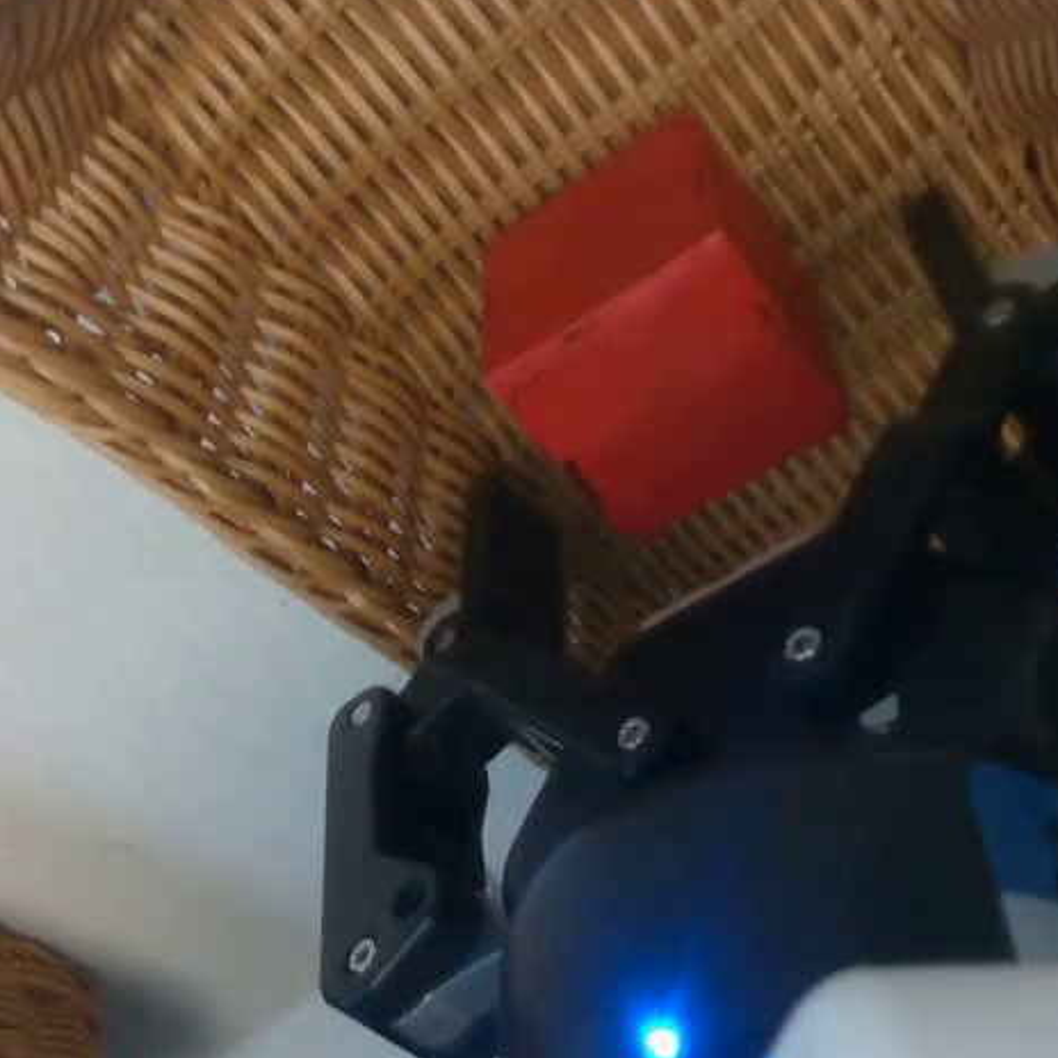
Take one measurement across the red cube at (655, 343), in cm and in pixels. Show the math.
Physical span: about 6.7 cm
Edges: (557, 196), (748, 482)
Apparent span = sqrt((748 - 557)^2 + (482 - 196)^2) = 344 px
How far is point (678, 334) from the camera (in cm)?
22.9
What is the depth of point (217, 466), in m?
0.25
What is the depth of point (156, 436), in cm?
24.3
